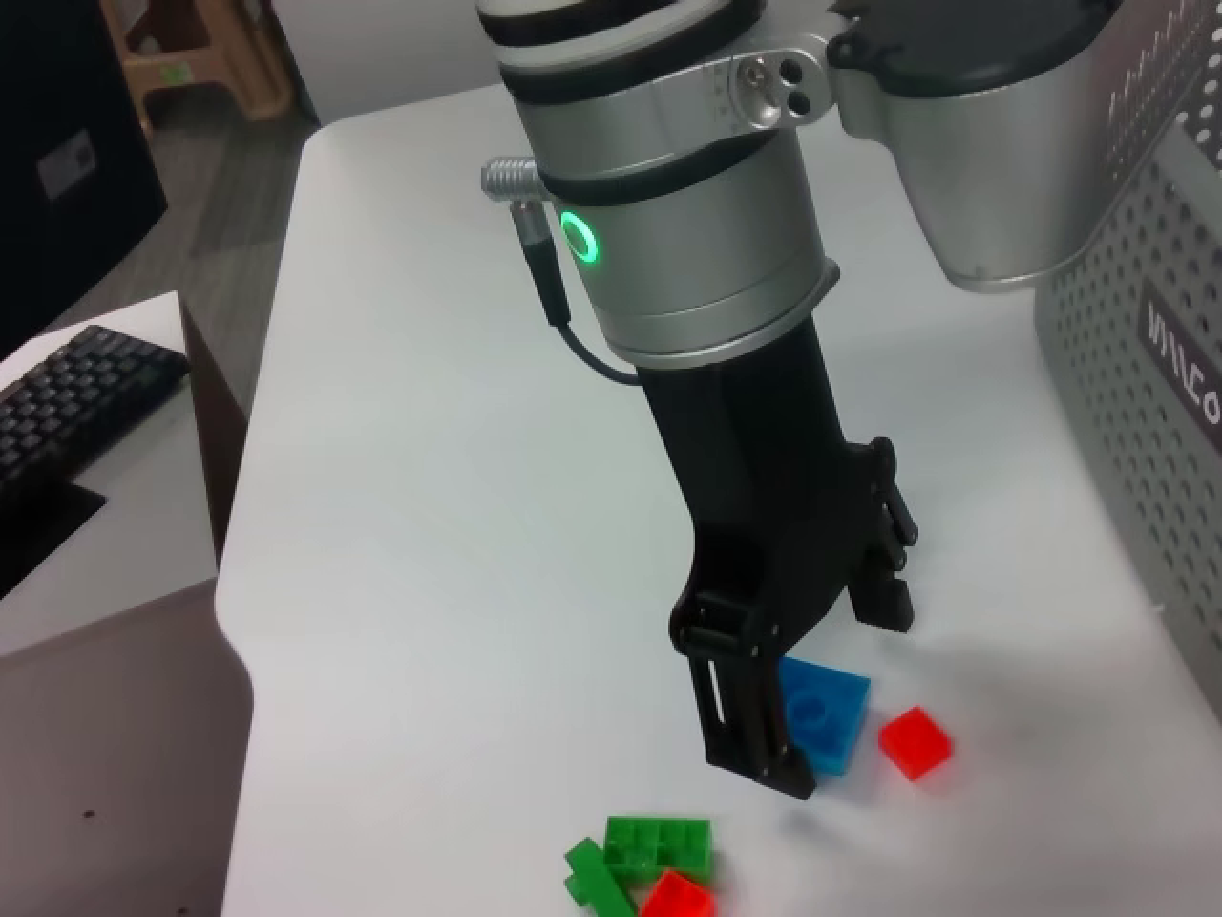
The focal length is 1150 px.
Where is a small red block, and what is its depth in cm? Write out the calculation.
Location: (913, 744)
Opposite edges: (896, 762), (935, 723)
Size in pixels = sqrt((935 - 896)**2 + (762 - 723)**2) = 55 px
True size ~ 1.7 cm
Distance = focal length * true size / size in pixels = 1150 * 1.7 / 55 = 35.5 cm
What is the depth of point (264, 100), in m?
2.516
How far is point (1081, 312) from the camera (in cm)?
38.7
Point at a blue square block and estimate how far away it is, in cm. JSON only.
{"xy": [825, 698], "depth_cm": 36.8}
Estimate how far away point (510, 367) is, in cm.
53.0
